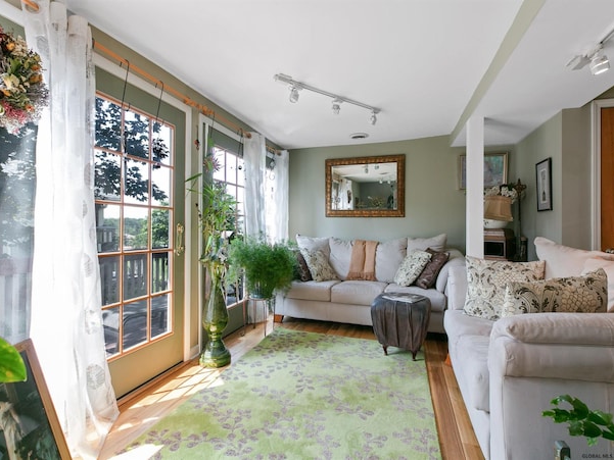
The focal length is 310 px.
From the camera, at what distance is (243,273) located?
3310 mm

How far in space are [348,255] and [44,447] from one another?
3.40 metres

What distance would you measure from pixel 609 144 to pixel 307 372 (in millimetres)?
3211

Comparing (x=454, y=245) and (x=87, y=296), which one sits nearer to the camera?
(x=87, y=296)

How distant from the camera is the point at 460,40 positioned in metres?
2.02

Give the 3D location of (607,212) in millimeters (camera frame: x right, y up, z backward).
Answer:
(2578, 149, -2750)

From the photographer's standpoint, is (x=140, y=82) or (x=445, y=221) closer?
(x=140, y=82)

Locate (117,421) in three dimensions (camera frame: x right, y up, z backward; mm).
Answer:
(-1139, -1157, -1864)

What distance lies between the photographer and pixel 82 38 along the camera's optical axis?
5.56ft

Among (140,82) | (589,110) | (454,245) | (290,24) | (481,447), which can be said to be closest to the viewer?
(481,447)

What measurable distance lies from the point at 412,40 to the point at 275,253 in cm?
222

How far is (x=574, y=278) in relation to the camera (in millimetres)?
1575

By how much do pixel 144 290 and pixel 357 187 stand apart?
3144 mm

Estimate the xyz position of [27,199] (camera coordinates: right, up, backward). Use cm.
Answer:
(-140, 15, -154)

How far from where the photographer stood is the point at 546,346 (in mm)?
1199

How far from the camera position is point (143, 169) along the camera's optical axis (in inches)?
91.5

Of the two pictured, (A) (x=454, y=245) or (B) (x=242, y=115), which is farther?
(A) (x=454, y=245)

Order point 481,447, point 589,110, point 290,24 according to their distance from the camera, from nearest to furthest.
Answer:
point 481,447 → point 290,24 → point 589,110

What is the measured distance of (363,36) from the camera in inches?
78.4

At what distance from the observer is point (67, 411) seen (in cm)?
157

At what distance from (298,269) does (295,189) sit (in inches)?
59.0

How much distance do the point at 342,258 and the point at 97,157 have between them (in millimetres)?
2940

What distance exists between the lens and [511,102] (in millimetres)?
2603
